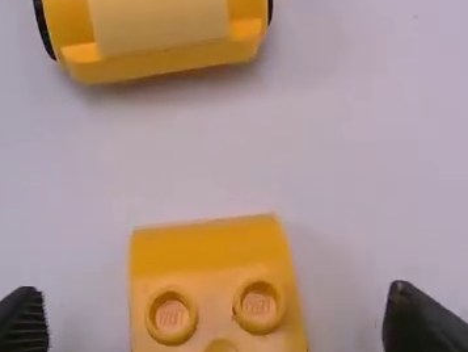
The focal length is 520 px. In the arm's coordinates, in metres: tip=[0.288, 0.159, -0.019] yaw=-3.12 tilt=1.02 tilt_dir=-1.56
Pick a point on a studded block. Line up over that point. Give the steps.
Studded block: pixel (222, 322)
Where the gripper would land: (213, 313)
Gap right in the picture: about 0.002 m
Gap up in the picture: about -0.002 m
Picture right, in the arm's axes = (cos(yaw), sin(yaw)) = (cos(-3.12), sin(-3.12)) = (-1.000, -0.022)
Picture up, in the arm's axes = (-sin(yaw), cos(yaw)) = (0.022, -1.000)
Move = gap right * picture right + gap up * picture up = 0.002 * (-1.000, -0.022) + (-0.002) * (0.022, -1.000) = (-0.002, 0.002) m
Goal = tip + move = (0.288, 0.159) + (-0.002, 0.002) = (0.286, 0.161) m
Distance to move = sqrt((-0.002)^2 + 0.002^2) = 0.003 m
Lined up to begin with (within 0.02 m)? 0.003 < 0.02, so yes
